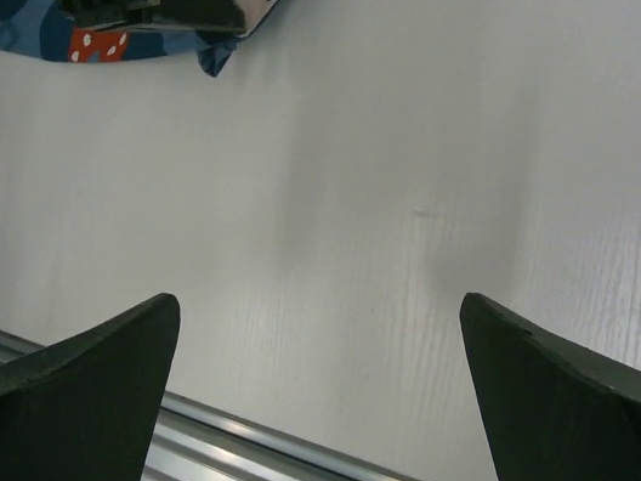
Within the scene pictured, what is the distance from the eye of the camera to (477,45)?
0.289 m

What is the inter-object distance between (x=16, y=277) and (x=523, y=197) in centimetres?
47.0

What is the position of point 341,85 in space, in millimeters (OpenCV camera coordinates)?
(15, -107, 327)

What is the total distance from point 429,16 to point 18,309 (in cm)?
45.9

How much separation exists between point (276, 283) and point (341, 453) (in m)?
0.128

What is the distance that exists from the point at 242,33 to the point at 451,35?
13.3cm

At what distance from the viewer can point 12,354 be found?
477 millimetres

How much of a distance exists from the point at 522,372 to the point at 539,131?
21.3 cm

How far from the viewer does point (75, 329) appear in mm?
440

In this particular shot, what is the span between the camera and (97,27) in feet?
0.820

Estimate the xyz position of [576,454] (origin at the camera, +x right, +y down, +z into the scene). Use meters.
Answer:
(0.045, 0.037, 0.082)

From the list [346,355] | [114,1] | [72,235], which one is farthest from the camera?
[72,235]

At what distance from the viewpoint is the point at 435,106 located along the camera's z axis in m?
0.300

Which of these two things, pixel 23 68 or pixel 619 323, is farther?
pixel 23 68

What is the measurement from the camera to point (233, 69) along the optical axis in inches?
14.23

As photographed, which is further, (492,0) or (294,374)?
(294,374)

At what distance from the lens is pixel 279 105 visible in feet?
1.139

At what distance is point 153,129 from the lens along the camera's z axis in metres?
0.397

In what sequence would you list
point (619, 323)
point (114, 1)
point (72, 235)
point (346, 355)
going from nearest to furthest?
point (114, 1) → point (619, 323) → point (346, 355) → point (72, 235)

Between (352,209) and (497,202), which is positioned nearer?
(497,202)

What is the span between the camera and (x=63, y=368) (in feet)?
0.284

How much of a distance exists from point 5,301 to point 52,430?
1.591ft

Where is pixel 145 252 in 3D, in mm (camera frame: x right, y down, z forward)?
(-148, 10, 404)
